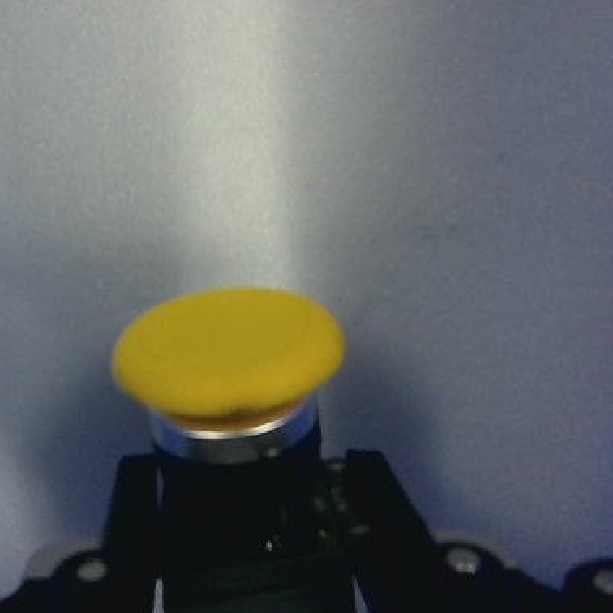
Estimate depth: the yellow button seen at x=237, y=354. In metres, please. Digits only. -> 0.131
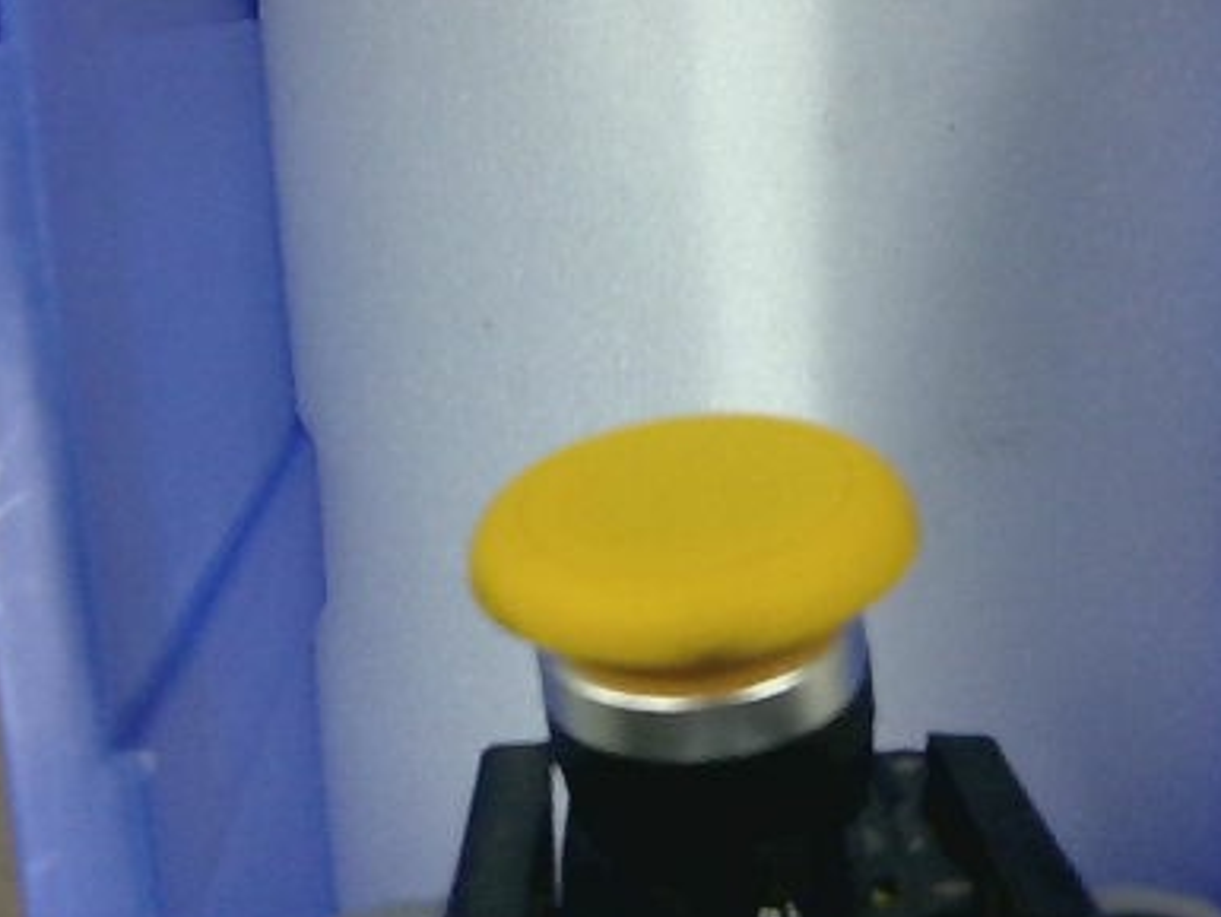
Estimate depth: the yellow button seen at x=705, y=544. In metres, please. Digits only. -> 0.130
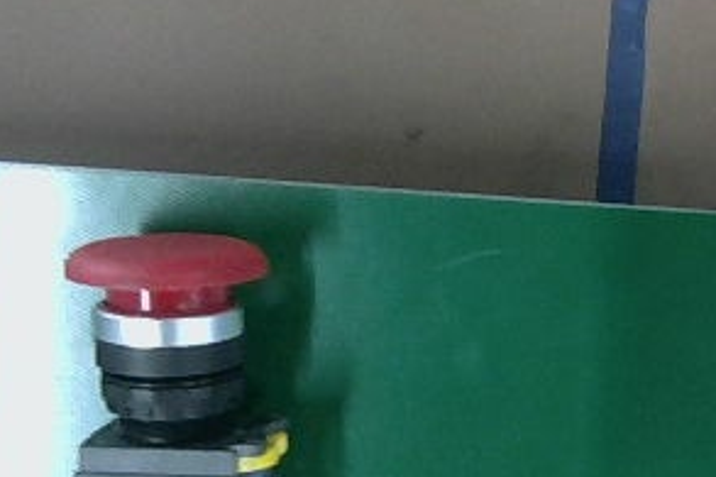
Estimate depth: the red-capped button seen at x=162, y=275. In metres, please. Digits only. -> 0.219
